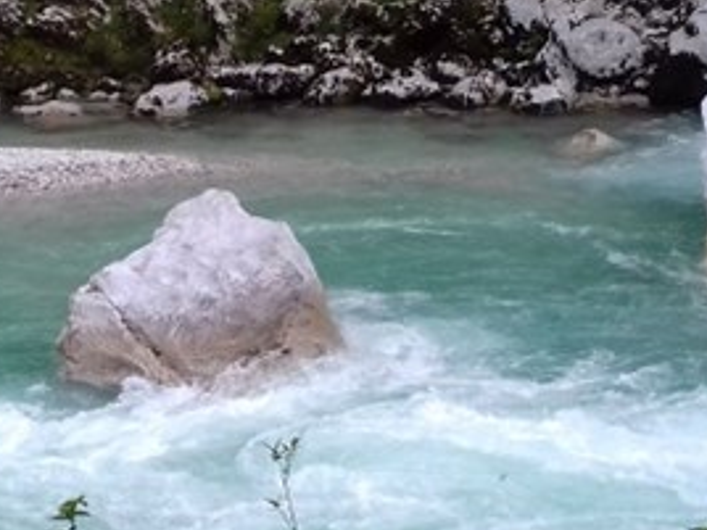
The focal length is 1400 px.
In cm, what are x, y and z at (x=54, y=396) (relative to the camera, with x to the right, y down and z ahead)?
(-164, 72, 755)

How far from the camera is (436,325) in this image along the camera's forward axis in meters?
8.57

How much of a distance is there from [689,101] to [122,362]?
33.3ft

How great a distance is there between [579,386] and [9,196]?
6.92 m

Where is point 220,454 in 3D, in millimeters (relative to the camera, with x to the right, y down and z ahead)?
(-644, 918, 6683)

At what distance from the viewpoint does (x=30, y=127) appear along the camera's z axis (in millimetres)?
16909

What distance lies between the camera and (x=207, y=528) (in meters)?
5.86

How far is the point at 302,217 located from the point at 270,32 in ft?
25.7

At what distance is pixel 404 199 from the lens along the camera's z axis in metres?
12.2

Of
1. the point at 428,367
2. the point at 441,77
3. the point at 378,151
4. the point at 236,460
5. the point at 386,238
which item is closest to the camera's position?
the point at 236,460

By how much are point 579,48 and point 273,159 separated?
175 inches

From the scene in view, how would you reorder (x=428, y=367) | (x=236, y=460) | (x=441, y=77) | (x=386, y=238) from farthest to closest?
(x=441, y=77), (x=386, y=238), (x=428, y=367), (x=236, y=460)

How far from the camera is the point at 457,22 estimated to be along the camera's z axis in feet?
59.1

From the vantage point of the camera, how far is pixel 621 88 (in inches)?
651

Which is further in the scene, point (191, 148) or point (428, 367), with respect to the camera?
point (191, 148)

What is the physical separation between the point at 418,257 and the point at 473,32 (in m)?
8.21

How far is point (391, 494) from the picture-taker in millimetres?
6119

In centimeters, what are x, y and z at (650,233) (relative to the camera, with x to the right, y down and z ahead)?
(223, -23, 1069)

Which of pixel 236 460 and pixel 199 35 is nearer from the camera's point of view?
pixel 236 460

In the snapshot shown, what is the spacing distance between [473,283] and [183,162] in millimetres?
5278

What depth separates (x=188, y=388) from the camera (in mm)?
7541

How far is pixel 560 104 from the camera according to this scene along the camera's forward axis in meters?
16.2

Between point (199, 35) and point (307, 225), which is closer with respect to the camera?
point (307, 225)
